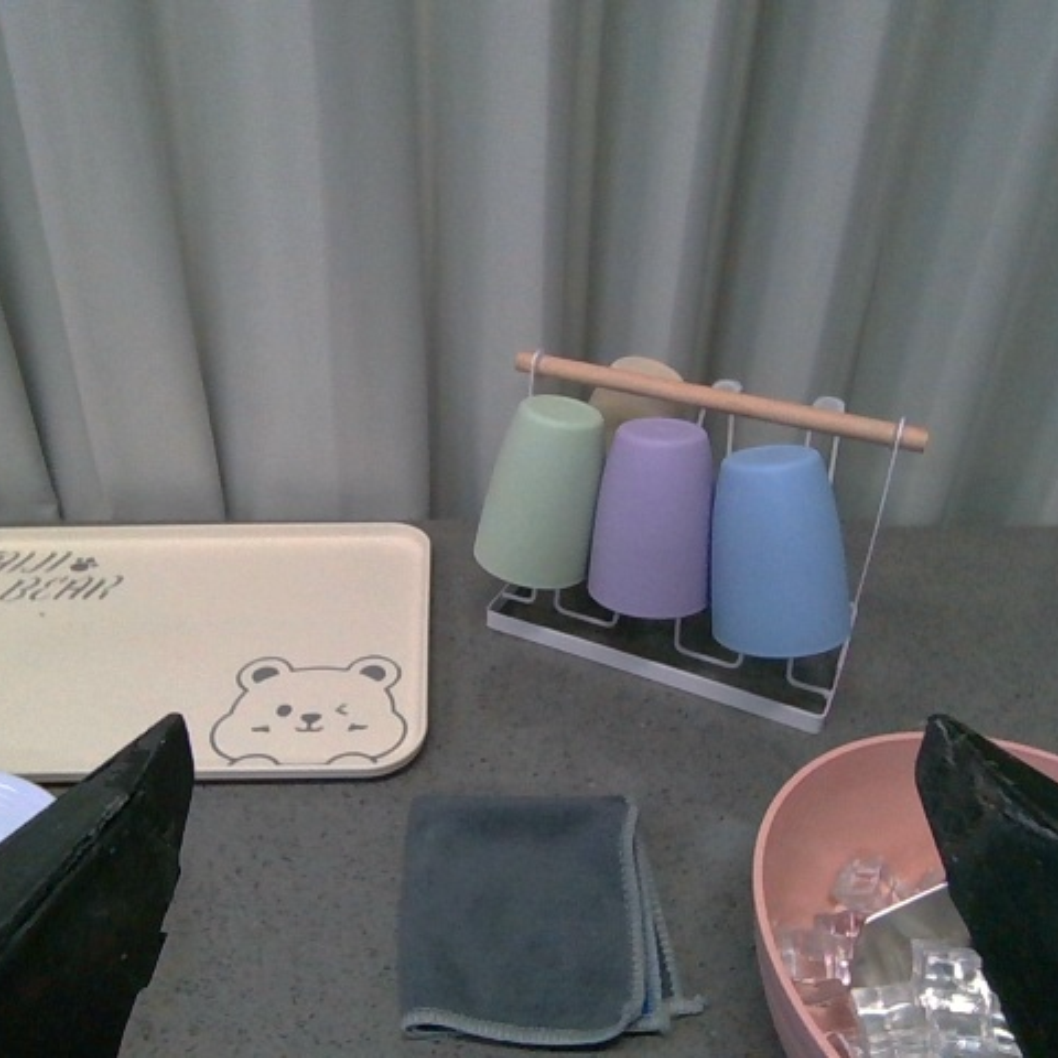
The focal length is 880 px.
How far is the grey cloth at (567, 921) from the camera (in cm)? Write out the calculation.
Actual span ~ 12.3 cm
Edge pixels: (400, 921), (662, 921)
Span in pixels = 662 - 400 = 262 px
Depth = focal length * actual span / span in pixels = 880 * 12.3 / 262 = 41.3 cm
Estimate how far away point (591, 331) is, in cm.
71.7
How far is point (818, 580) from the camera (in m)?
0.48
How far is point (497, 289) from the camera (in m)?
0.67
